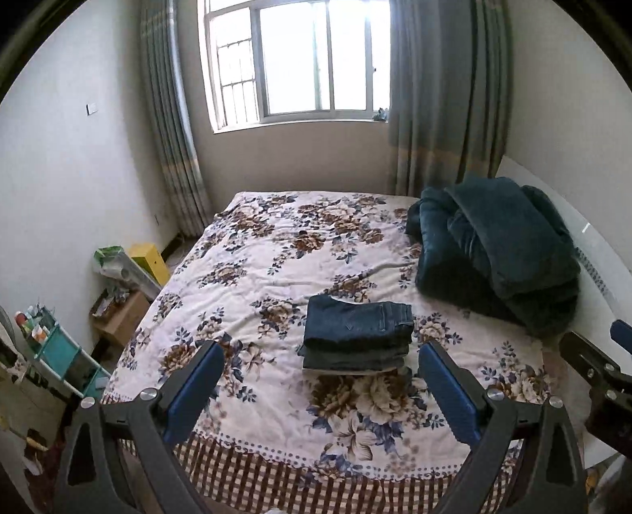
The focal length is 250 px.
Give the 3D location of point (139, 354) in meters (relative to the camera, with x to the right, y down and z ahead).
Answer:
(-0.673, 0.360, 0.709)

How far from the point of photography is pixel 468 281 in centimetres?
81.7

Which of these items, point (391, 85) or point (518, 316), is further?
point (391, 85)

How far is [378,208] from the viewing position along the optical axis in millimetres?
1402

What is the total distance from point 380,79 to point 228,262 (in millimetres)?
1546

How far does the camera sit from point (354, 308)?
73.8cm

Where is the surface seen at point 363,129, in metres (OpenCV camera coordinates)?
(0.318, -0.862, 1.499)

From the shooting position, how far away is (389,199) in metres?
1.49

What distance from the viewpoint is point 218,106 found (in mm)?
1590

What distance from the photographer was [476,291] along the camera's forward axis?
0.80 meters

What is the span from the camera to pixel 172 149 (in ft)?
5.11

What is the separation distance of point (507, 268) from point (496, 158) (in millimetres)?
1125

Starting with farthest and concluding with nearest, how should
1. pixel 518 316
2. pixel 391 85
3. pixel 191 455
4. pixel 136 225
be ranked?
pixel 136 225 → pixel 391 85 → pixel 518 316 → pixel 191 455

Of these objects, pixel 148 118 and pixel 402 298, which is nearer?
pixel 402 298

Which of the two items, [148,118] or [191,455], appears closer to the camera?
[191,455]

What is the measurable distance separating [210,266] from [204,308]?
26.5 centimetres

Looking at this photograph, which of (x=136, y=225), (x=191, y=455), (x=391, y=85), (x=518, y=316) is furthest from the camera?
(x=136, y=225)

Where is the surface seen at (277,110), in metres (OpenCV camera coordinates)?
(-0.292, -1.122, 1.637)

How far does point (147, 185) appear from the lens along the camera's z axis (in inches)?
63.76

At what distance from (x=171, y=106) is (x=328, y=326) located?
5.939 ft

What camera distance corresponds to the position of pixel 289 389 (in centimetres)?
63.4

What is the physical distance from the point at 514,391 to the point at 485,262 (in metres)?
0.49

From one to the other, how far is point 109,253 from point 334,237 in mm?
1400
